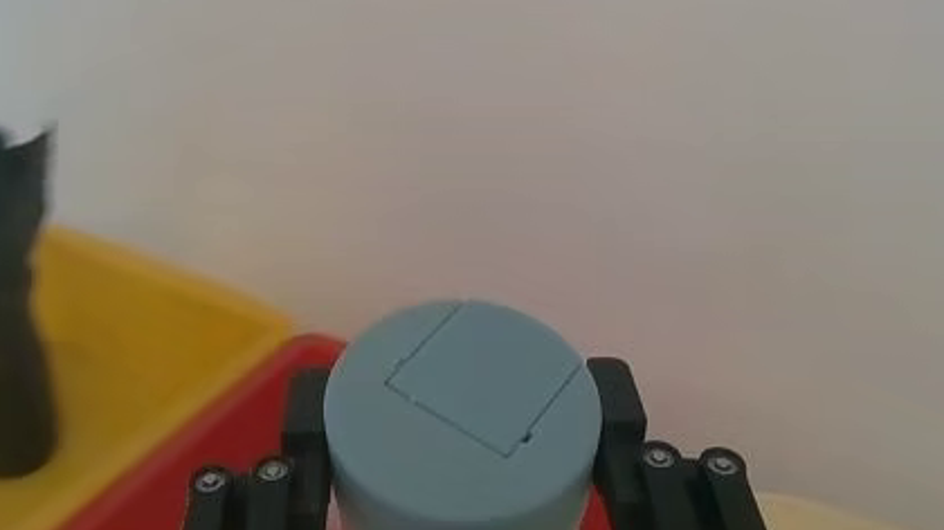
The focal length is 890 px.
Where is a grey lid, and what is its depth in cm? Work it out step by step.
Location: (450, 432)
Edges: (329, 442), (599, 438)
Apparent size = √((599 − 329)² + (442 − 438)²) = 270 px
Real size ≈ 4.6 cm
Depth = focal length × real size / apparent size = 890 × 4.6 / 270 = 15.2 cm
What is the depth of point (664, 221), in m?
0.37
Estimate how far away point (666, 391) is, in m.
0.39
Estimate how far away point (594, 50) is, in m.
0.36
